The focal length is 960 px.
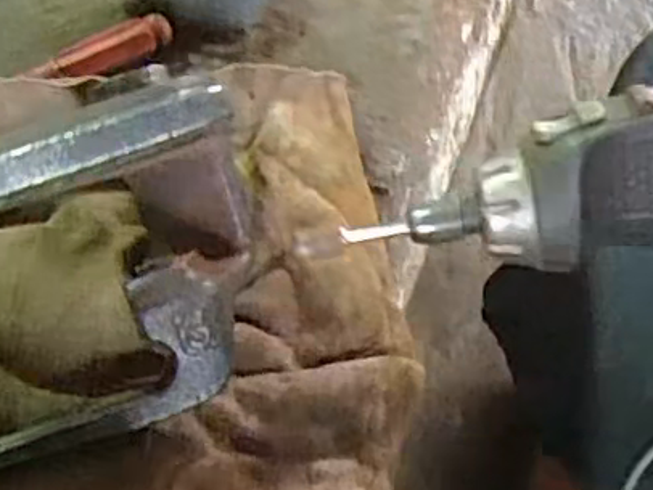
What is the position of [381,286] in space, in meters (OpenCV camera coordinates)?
(0.016, 0.012, 0.274)

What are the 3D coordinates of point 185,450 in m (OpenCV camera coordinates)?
(-0.034, 0.050, 0.232)

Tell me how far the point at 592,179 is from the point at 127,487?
0.130 meters

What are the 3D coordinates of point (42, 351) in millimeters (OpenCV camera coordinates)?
(-71, 27, 239)

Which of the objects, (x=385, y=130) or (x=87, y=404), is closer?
(x=87, y=404)

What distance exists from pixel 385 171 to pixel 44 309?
117 mm

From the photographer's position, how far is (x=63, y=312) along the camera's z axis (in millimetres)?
242

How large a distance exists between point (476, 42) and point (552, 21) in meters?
0.336

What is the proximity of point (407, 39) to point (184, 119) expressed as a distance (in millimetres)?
152

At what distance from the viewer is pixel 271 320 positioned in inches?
10.16

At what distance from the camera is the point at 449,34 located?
34.8 centimetres

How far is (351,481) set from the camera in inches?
9.47

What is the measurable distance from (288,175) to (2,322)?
0.292 ft

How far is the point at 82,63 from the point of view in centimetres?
30.9

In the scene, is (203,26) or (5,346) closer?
(5,346)

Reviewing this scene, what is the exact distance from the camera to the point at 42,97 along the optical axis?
28.1 centimetres

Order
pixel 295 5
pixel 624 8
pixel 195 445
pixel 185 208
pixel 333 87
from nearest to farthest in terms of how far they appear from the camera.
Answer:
pixel 195 445
pixel 185 208
pixel 333 87
pixel 295 5
pixel 624 8

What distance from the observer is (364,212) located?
28.0 centimetres

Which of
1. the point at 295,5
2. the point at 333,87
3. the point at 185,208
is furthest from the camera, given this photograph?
the point at 295,5

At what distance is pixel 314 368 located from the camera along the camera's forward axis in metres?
0.251

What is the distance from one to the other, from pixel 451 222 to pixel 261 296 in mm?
58

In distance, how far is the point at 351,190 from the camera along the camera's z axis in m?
0.282

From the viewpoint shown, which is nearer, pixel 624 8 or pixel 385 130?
pixel 385 130
